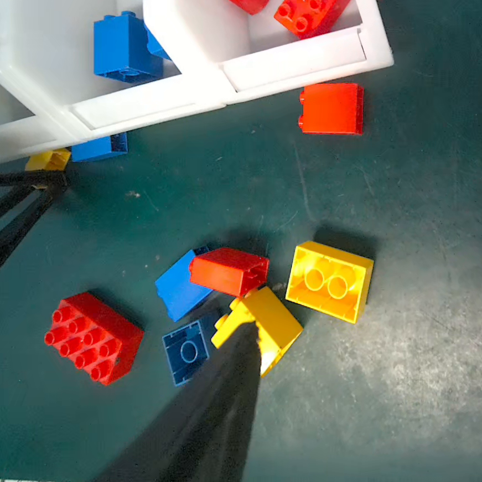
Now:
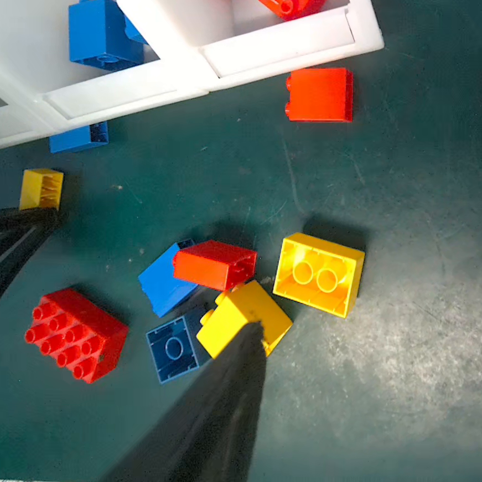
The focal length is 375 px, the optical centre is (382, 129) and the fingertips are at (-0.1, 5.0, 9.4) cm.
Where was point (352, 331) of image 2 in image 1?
[361, 337]
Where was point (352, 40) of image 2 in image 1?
[363, 57]
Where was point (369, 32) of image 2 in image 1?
[380, 50]
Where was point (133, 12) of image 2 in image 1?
[158, 29]
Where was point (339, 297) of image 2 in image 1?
[349, 303]
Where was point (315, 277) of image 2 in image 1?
[326, 284]
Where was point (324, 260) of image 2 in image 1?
[334, 267]
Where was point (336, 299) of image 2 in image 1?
[346, 305]
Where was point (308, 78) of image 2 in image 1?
[321, 93]
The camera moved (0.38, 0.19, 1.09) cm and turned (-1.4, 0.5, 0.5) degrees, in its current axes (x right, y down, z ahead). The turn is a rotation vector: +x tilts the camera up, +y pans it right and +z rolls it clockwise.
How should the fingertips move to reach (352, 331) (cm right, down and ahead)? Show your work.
Match in image 1: (361, 337)
Lens distortion: small
With the camera's turn undone = (361, 337) rotated by (1.4, -0.5, -0.5) degrees = (360, 325)
Parallax in x = 360 - 352 = 8 px, too small to triangulate
Depth ≈ 24.0 cm
Right of the camera ≈ -1.9 cm
Down from the camera ≈ 12.2 cm
From the fingertips = (right, down, depth) - fingertips = (-1.9, 12.2, 24.0) - (-0.1, 5.0, 9.4) = (-1.8, 7.2, 14.6) cm
Between the fingers? no
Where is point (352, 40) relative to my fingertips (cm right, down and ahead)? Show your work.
Match in image 1: (363, 57)
Lens distortion: small
With the camera's turn undone = (363, 57) rotated by (1.4, -0.5, -0.5) degrees = (359, 48)
Parallax in y = 48 - 40 = 8 px, too small to triangulate
Depth ≈ 21.9 cm
Right of the camera ≈ -1.8 cm
Down from the camera ≈ -4.8 cm
From the fingertips = (right, down, depth) - fingertips = (-1.8, -4.8, 21.9) - (-0.1, 5.0, 9.4) = (-1.7, -9.8, 12.5) cm
Between the fingers? no
